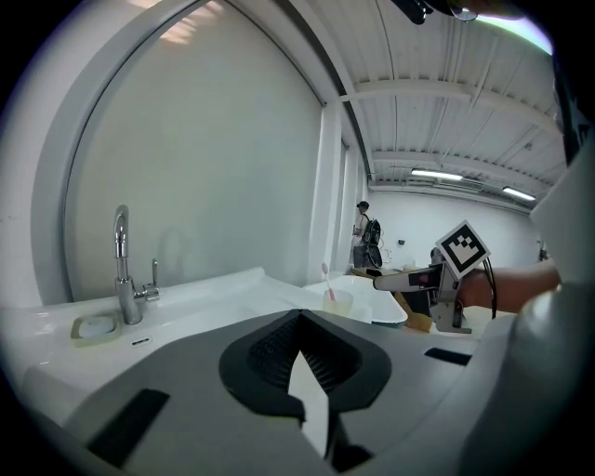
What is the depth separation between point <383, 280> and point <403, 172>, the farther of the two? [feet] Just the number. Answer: 9.5
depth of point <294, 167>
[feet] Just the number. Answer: 3.4
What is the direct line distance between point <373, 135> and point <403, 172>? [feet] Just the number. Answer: 5.8
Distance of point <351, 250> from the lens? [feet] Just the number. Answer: 8.5
